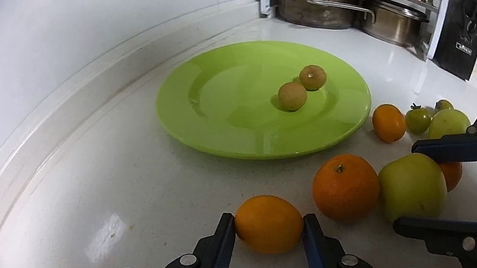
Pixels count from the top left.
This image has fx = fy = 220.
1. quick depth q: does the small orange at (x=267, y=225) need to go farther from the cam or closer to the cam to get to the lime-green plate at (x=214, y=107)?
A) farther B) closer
A
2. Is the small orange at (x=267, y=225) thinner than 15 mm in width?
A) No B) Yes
A
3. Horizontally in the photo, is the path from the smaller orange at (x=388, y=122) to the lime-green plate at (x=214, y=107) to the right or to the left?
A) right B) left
B
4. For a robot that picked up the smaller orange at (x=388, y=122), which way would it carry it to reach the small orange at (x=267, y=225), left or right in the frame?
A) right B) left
B
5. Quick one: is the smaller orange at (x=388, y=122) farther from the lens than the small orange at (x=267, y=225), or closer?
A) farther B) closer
A
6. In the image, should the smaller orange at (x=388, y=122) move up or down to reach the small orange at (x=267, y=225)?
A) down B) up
A
